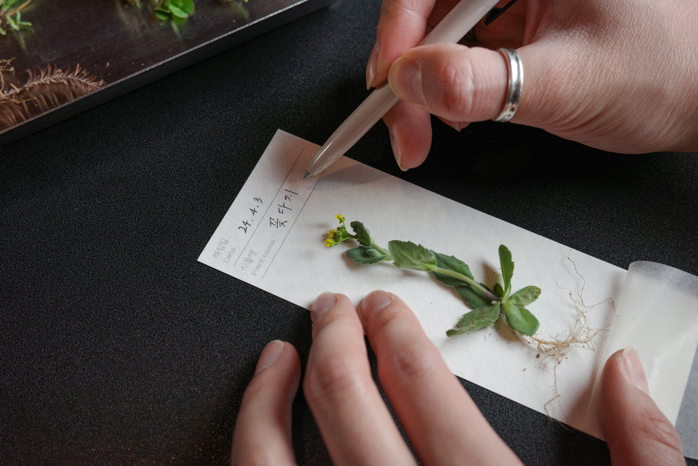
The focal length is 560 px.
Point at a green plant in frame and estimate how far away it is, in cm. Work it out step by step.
Position in the image: (450, 277)
Edges: (333, 229), (538, 323)
Size in the image = √((538 − 333)² + (323 − 229)²) = 226 px
Physical size ≈ 6.7 cm
Distance = focal length × physical size / size in the image = 560 × 6.7 / 226 = 16.6 cm
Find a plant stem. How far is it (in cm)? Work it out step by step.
Position in the image: (468, 282)
Edges: (434, 266), (501, 300)
Size in the image = √((501 − 434)² + (300 − 266)²) = 75 px
Physical size ≈ 2.2 cm
Distance = focal length × physical size / size in the image = 560 × 2.2 / 75 = 16.4 cm
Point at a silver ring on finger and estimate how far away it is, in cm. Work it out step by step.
Position in the image: (512, 84)
Edges: (507, 121), (514, 49)
Size in the image = √((514 − 507)² + (121 − 49)²) = 72 px
Physical size ≈ 1.8 cm
Distance = focal length × physical size / size in the image = 560 × 1.8 / 72 = 14.0 cm
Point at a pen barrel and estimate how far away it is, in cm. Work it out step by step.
Position in the image: (354, 127)
Edges: (309, 172), (391, 89)
Size in the image = √((391 − 309)² + (172 − 89)²) = 117 px
Physical size ≈ 3.4 cm
Distance = focal length × physical size / size in the image = 560 × 3.4 / 117 = 16.3 cm
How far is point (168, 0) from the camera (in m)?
0.177
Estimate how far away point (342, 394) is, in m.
0.147
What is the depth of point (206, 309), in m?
0.167
